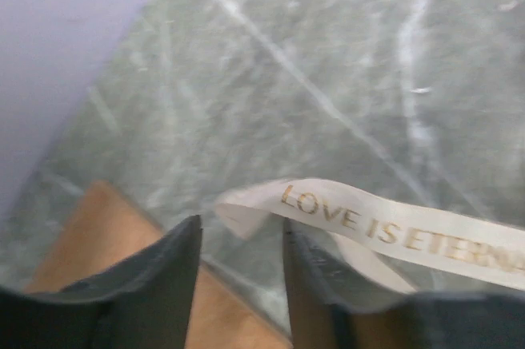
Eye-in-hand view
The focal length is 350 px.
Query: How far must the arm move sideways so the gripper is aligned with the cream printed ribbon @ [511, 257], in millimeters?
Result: Something like 154 mm right.
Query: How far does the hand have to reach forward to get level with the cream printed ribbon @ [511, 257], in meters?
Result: Approximately 0.012 m.
